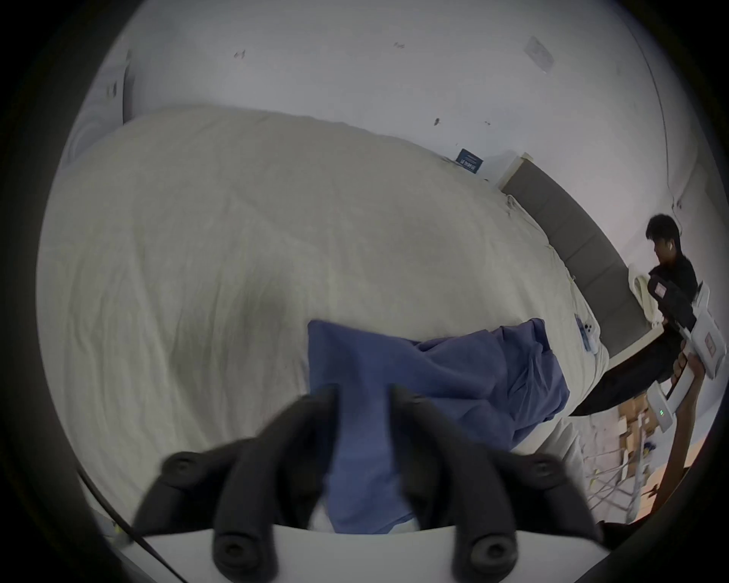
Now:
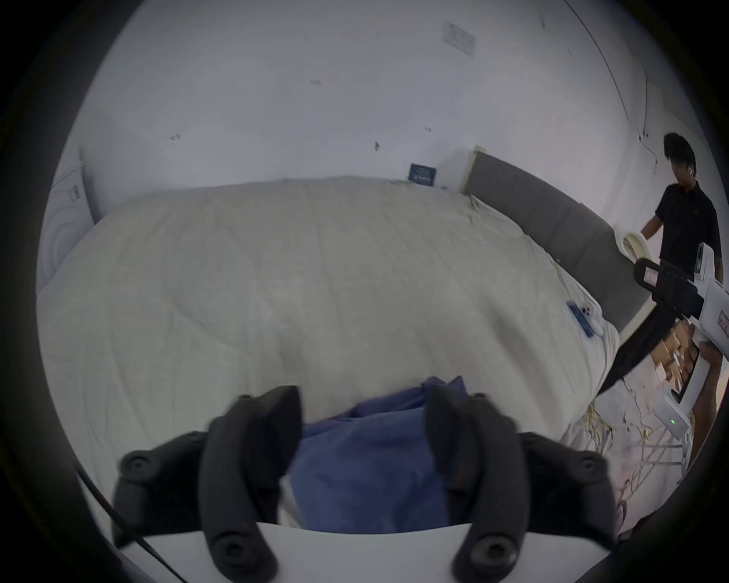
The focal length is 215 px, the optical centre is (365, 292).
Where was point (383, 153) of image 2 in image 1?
[440, 130]
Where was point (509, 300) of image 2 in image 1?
[535, 290]
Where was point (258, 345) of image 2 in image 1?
[338, 250]
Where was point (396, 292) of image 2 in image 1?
[457, 246]
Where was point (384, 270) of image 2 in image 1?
[446, 225]
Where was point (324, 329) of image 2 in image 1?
[403, 254]
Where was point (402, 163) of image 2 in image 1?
[455, 145]
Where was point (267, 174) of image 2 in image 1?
[325, 114]
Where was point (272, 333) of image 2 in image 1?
[352, 242]
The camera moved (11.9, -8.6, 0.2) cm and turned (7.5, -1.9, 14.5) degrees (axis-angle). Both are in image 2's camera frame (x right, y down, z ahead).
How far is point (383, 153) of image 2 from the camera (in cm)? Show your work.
Match in image 1: (440, 130)
Lens distortion: too large to triangulate
Estimated depth ≈ 96.1 cm
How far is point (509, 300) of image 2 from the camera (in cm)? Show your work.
Match in image 1: (535, 290)
Lens distortion: too large to triangulate
Estimated depth ≈ 46.8 cm
